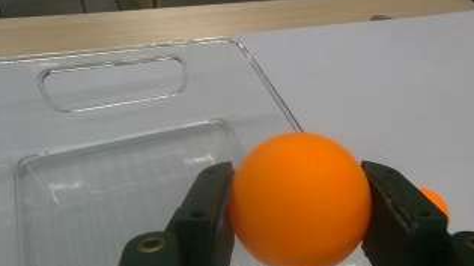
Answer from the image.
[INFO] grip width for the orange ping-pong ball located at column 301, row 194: 3.3 centimetres
